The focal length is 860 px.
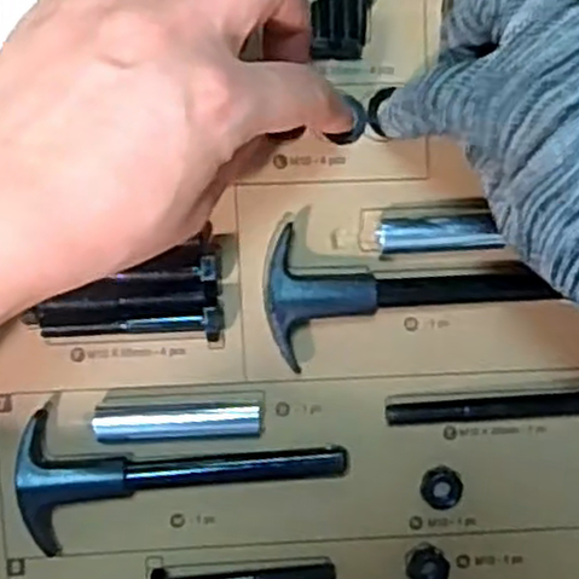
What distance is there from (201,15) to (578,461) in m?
0.232

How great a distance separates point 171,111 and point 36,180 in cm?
4.5

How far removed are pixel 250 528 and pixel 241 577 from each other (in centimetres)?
2.1

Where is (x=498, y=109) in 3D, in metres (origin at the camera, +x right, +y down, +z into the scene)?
(0.065, -0.055, 0.278)

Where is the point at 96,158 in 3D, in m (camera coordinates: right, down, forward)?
(-0.058, -0.038, 0.266)

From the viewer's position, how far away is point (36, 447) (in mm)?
338

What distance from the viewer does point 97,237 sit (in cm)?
26.8

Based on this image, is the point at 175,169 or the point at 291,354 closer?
the point at 175,169

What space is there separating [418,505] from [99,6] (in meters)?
0.224

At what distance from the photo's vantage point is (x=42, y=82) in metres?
0.272

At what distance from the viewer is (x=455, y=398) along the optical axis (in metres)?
0.358

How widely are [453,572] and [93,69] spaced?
0.792 ft

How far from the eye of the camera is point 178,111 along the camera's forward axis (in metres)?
0.267

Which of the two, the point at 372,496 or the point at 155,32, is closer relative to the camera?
the point at 155,32

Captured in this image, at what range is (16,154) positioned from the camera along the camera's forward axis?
26.5 cm

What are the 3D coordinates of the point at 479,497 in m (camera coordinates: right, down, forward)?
(0.081, 0.089, 0.359)

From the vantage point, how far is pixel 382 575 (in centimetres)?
35.5

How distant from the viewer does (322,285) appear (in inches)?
13.34

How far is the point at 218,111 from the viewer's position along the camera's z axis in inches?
10.70

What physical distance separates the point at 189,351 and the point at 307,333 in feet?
0.160

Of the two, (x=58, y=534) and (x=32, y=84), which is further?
(x=58, y=534)
